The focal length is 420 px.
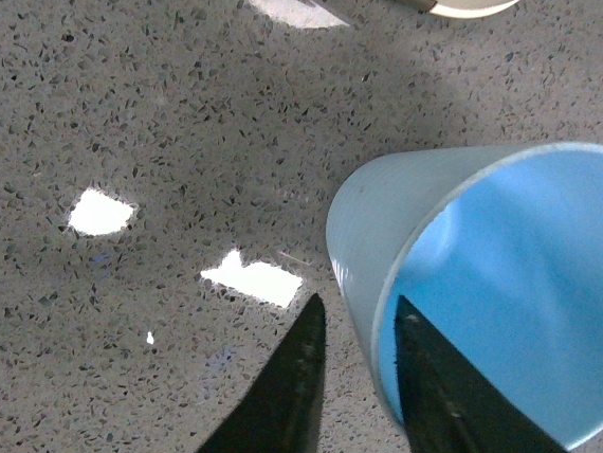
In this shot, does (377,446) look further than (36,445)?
Yes

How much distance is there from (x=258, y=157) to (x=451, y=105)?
0.082 meters

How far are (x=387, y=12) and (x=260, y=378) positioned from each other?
0.456 feet

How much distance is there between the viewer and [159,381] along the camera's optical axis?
157 mm

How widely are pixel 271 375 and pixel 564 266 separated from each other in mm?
97

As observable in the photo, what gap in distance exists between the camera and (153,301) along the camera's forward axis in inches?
5.91

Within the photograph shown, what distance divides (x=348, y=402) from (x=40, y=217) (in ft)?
0.460

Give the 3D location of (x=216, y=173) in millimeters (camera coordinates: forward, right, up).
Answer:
(148, -29, 18)

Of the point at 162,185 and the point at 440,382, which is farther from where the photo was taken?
the point at 162,185

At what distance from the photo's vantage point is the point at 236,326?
161 millimetres

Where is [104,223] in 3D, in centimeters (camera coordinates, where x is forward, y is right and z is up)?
(14.0, -6.5, 0.1)

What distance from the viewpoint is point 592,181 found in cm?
10.2

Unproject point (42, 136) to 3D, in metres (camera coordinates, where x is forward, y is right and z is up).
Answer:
(0.130, -0.078, 0.027)

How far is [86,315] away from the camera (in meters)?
0.144

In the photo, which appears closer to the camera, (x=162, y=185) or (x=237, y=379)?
(x=162, y=185)

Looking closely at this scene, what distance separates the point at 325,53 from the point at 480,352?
11.4 centimetres

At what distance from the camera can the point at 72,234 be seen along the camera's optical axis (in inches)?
5.43

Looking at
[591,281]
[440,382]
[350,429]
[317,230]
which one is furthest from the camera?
[350,429]

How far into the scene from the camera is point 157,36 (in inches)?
5.27

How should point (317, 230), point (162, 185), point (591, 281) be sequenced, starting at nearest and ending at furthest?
point (591, 281), point (162, 185), point (317, 230)

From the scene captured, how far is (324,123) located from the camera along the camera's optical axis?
15.6 centimetres

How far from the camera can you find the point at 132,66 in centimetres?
13.3
